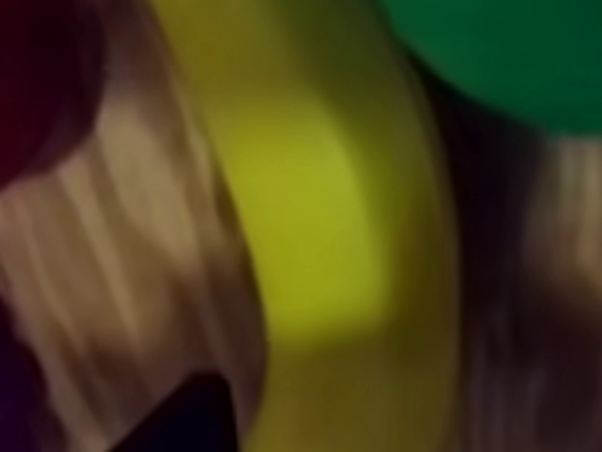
yellow banana position in the image:
[320, 172]
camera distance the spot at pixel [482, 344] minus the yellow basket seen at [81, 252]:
not found
